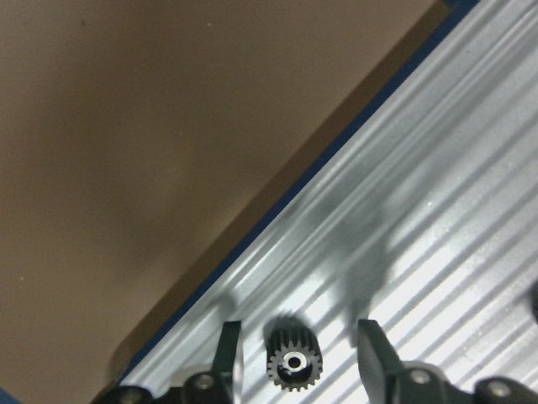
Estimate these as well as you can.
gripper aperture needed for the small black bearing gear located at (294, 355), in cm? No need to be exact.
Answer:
about 2 cm
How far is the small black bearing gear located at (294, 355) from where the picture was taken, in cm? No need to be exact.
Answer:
about 15 cm
